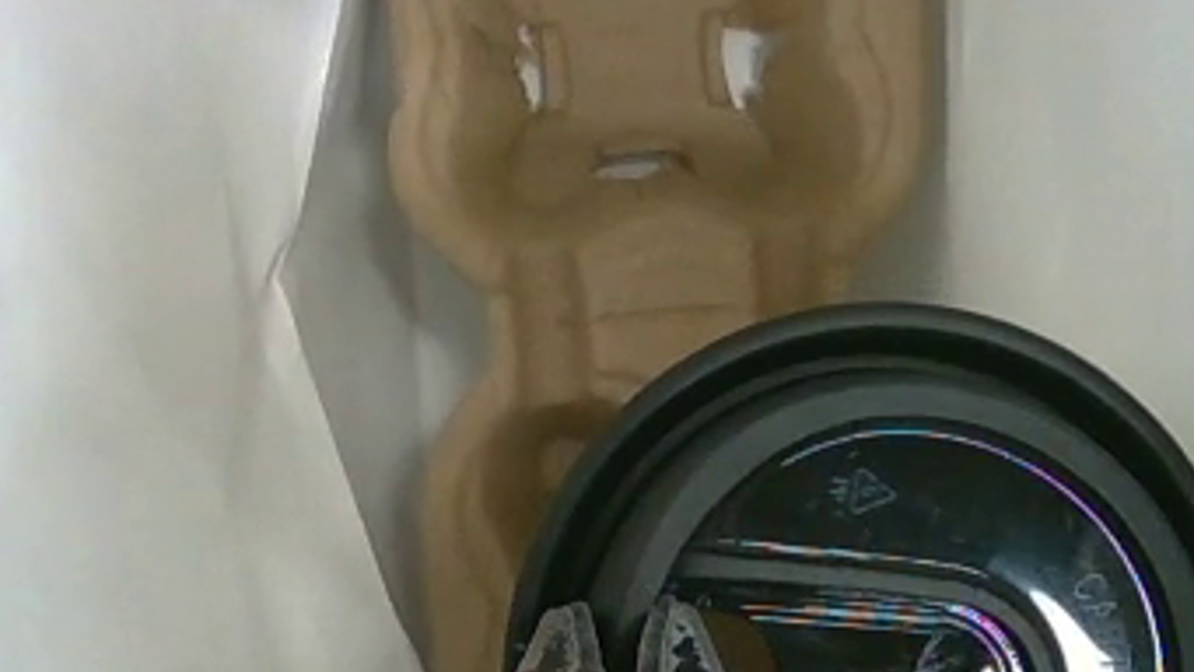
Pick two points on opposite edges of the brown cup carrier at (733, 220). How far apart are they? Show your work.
Actual span: about 8.9 cm
Endpoints: (437, 246), (894, 207)
Span in pixels = sqrt((894 - 437)^2 + (246 - 207)^2) = 459 px
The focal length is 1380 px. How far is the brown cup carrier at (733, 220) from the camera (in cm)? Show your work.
Distance = focal length * actual span / span in pixels = 1380 * 8.9 / 459 = 26.8 cm
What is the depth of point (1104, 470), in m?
0.156
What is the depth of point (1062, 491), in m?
0.156
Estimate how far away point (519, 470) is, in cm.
25.9
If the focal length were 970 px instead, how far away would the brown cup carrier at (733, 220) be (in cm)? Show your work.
Distance = focal length * actual span / span in pixels = 970 * 8.9 / 459 = 18.8 cm
